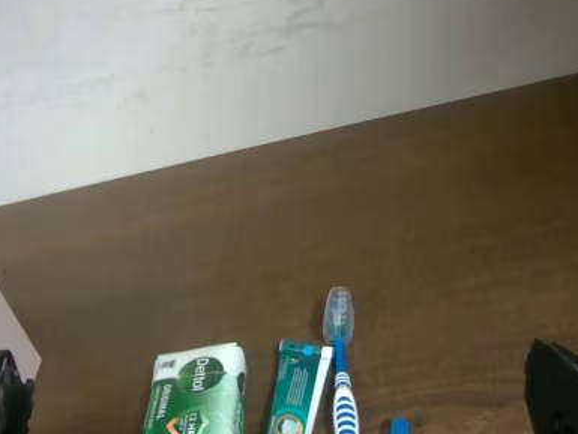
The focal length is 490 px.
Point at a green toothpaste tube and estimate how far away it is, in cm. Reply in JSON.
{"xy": [304, 358], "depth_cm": 30.1}
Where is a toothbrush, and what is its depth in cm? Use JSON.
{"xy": [340, 311], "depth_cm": 31.2}
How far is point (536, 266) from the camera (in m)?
0.342
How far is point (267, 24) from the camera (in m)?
0.564
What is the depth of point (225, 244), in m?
0.448
